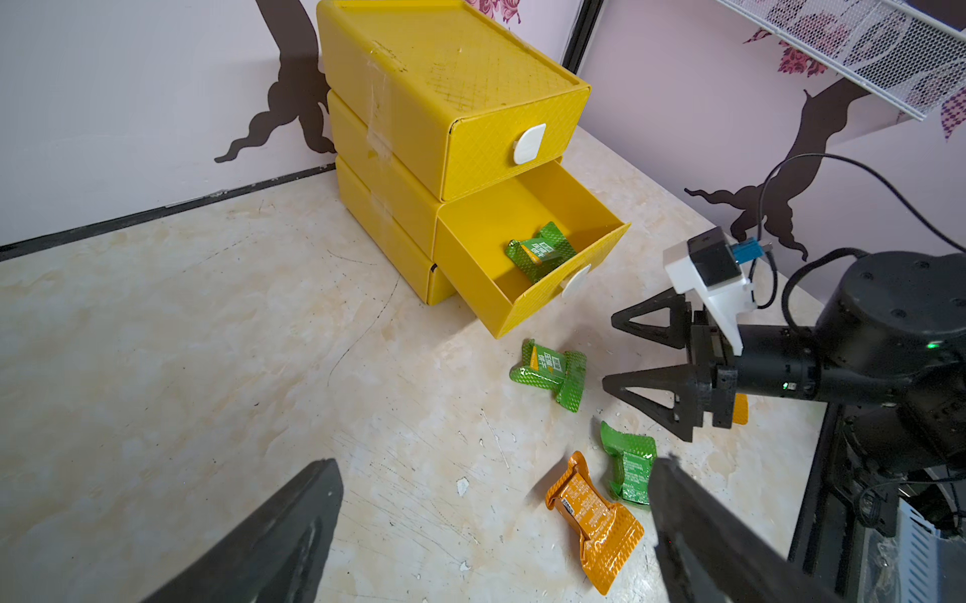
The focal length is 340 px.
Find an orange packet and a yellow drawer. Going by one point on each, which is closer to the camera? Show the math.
Orange packet: at (605, 524), depth ≈ 30.1 cm
Yellow drawer: at (420, 273), depth ≈ 37.1 cm
Compare the depths: 30.1 < 37.1
Closer to the camera: orange packet
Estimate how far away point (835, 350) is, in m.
0.241
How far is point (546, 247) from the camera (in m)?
0.370
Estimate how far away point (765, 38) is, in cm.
58.4
